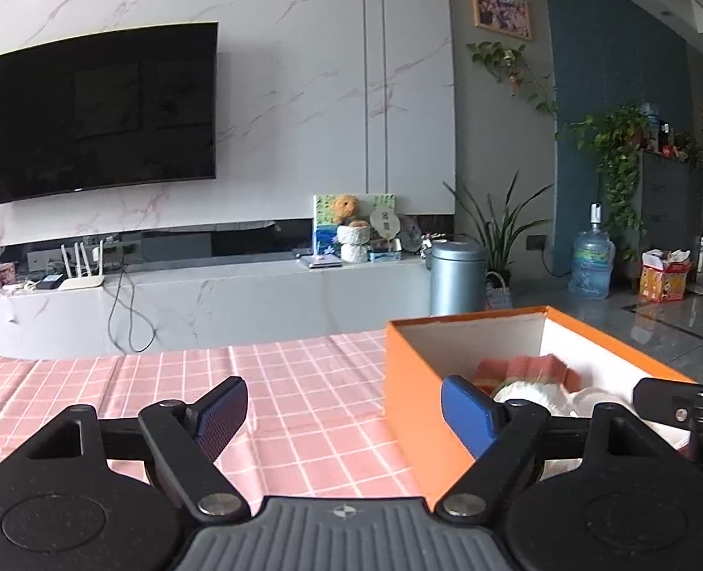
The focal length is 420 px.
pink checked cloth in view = yes
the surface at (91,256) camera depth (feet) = 5.1
